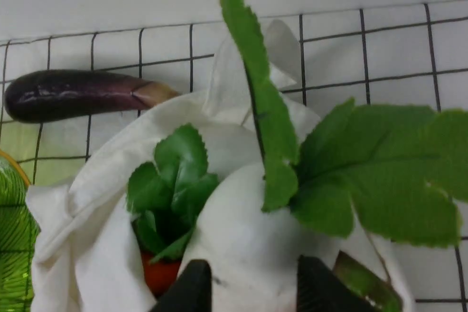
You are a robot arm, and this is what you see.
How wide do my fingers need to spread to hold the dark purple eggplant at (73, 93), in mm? Best guess: 35 mm.
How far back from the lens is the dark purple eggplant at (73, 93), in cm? Estimated at 35.2 cm.
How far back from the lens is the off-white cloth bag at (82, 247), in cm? Maybe 22.0 cm.
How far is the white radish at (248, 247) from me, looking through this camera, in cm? Roughly 13.6 cm.
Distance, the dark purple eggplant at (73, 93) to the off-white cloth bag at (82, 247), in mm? They're about 177 mm apart.
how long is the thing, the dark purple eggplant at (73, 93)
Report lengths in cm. I make the dark purple eggplant at (73, 93) about 13.6 cm.
